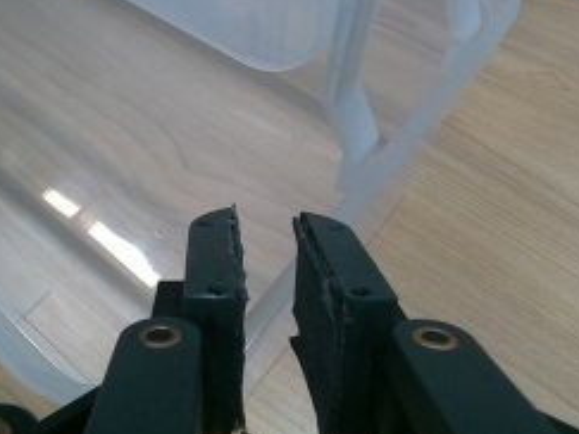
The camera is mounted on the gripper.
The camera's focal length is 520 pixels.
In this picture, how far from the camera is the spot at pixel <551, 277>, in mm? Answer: Looks like 233mm.
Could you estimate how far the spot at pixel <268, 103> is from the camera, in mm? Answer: The camera is 274mm from the spot at pixel <268, 103>.
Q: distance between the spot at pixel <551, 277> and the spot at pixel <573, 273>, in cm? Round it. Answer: 1cm
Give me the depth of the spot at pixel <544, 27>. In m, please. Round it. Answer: It's roughly 0.32m from the lens.
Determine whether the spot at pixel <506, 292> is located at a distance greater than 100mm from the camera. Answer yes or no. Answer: Yes.
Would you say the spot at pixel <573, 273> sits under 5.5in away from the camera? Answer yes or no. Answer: No.
